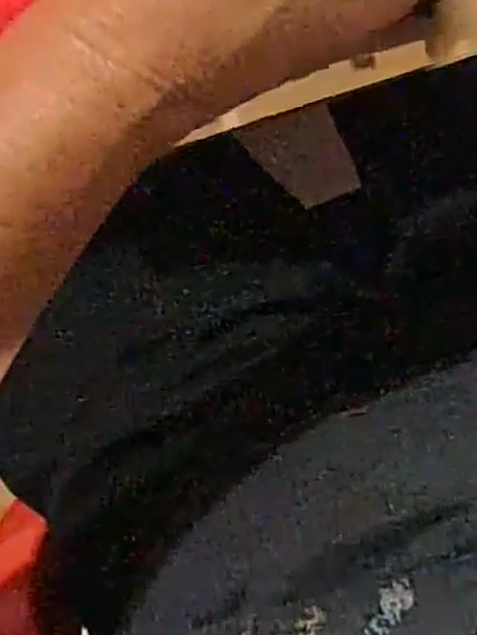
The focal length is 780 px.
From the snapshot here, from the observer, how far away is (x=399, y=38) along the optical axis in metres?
0.310

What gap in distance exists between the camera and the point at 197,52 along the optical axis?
0.161 metres

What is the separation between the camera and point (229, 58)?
165 mm

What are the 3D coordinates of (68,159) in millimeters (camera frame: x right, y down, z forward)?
(-36, -33, 160)

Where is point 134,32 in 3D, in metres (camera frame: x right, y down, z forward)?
(-0.022, -0.060, 0.157)

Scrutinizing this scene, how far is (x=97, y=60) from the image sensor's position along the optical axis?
0.519 feet

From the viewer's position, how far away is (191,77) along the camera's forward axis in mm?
163

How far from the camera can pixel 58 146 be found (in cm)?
15.9

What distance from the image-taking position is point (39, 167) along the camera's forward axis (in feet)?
0.522

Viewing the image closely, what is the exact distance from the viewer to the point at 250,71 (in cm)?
17.2

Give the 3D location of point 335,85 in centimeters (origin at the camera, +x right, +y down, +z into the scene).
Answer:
(4.0, -9.6, 31.7)

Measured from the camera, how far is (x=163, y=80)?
6.35 inches
